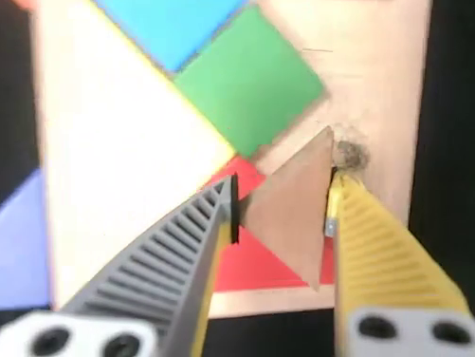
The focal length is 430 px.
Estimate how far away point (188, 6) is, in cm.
13.2
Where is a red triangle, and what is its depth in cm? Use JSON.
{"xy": [248, 262], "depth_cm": 15.1}
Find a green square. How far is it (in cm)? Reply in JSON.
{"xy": [248, 90], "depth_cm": 13.7}
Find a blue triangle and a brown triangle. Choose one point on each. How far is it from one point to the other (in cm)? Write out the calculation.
Blue triangle: pixel (167, 20), depth ≈ 13.2 cm
Brown triangle: pixel (291, 215), depth ≈ 11.8 cm
Gap in the image plane ≈ 6.7 cm
Depth gap = 13.2 - 11.8 = 1.4 cm
Straight-line distance = √(gap in the image plane² + depth gap²) = √(6.7² + 1.4²) = 6.8 cm
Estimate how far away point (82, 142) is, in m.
0.14
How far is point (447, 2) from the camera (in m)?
0.15
